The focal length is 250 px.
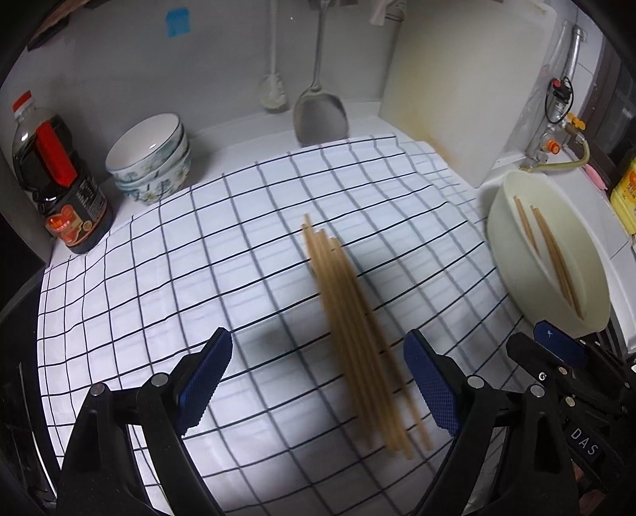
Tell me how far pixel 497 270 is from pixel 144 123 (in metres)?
0.53

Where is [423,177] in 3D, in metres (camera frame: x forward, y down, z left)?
(0.348, -0.140, -0.171)

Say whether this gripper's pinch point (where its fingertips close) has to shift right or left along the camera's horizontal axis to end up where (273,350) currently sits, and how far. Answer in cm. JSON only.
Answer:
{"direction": "left", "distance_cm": 3.9}

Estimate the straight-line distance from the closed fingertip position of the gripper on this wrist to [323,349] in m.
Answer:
0.09

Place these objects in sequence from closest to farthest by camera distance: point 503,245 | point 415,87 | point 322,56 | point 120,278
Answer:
point 120,278, point 503,245, point 322,56, point 415,87

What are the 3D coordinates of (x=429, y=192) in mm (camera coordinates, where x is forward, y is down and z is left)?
(324, -107, -166)

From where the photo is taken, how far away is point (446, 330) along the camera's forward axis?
22.1 centimetres

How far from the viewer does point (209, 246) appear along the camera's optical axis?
25.4 centimetres

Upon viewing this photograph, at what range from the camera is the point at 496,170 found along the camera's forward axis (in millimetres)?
360

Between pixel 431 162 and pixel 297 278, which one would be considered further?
pixel 431 162

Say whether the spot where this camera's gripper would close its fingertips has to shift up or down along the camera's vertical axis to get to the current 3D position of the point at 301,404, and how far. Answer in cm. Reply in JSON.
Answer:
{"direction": "down", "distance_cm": 8.2}

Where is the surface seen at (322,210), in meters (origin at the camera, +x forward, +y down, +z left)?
(0.293, -0.065, -0.006)

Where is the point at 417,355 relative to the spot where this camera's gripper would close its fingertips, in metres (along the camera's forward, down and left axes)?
(-0.034, 0.006, -0.045)

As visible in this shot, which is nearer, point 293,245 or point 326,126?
point 293,245

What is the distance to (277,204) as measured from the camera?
0.29 m

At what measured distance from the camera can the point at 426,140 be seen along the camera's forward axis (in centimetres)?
39.8

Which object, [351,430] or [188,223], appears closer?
[351,430]

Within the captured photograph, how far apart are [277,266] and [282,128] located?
0.29 meters

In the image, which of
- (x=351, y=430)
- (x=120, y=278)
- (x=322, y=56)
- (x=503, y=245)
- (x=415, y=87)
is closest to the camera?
(x=351, y=430)

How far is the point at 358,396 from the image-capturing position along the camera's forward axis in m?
0.18

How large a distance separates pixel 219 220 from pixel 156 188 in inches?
3.81

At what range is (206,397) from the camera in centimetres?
7.9

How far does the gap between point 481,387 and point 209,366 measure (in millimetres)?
104

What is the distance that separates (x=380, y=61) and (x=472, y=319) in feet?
1.60

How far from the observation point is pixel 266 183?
0.971ft

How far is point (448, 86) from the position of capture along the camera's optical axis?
291mm

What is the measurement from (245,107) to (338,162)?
0.19 metres
